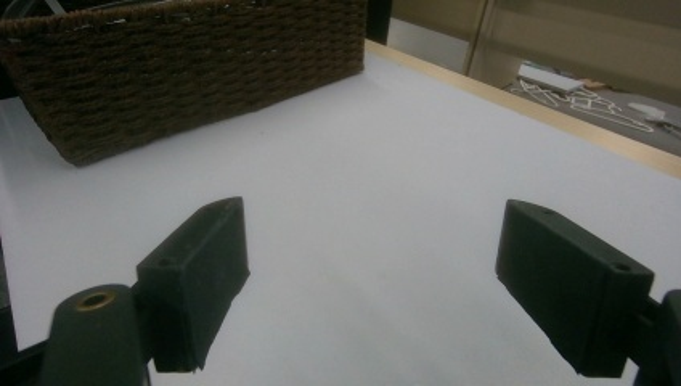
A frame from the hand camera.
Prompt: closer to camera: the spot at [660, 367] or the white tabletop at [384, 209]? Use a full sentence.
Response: Of the white tabletop at [384, 209] and the spot at [660, 367], the one nearer the lens is the spot at [660, 367].

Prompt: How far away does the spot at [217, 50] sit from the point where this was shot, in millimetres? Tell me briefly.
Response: The spot at [217, 50] sits 350 mm from the camera.

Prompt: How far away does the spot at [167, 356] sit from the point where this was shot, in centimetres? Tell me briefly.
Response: The spot at [167, 356] sits 6.8 cm from the camera.

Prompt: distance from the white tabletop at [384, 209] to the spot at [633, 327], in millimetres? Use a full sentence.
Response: The distance separating the white tabletop at [384, 209] and the spot at [633, 327] is roughly 222 mm.

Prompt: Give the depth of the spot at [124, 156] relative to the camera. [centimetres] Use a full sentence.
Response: Seen from the camera, the spot at [124, 156] lies at a depth of 33.3 cm.

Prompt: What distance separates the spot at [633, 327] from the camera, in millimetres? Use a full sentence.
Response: The z-distance from the camera to the spot at [633, 327] is 68 mm.

